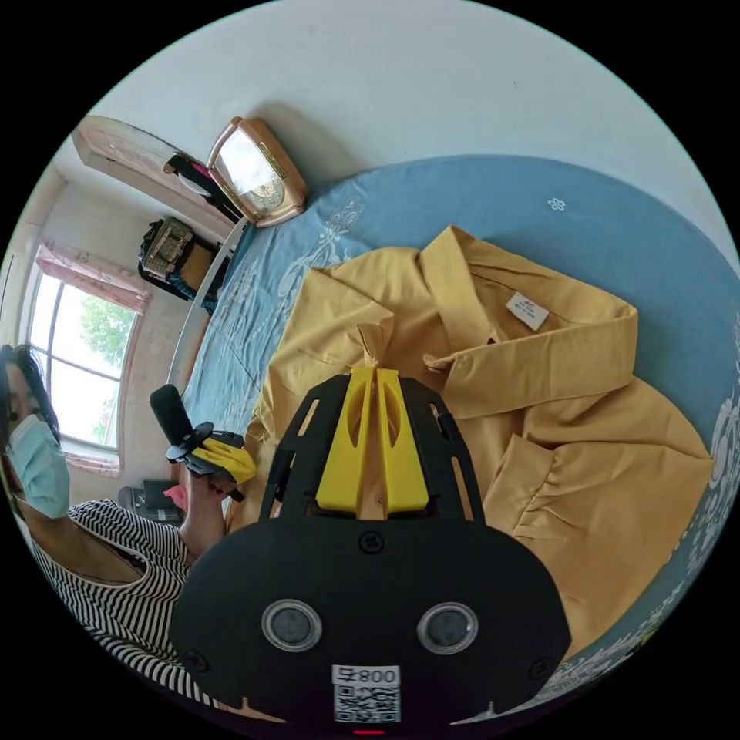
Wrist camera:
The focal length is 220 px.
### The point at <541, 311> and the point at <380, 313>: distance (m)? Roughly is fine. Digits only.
0.21

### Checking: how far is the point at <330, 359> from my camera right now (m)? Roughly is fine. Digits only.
0.33

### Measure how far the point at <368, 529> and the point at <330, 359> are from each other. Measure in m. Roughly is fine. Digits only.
0.30

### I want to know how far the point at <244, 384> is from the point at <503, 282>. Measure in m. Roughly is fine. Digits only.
0.61

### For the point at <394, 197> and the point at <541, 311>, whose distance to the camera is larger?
point at <394, 197>

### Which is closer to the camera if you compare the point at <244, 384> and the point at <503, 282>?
point at <503, 282>

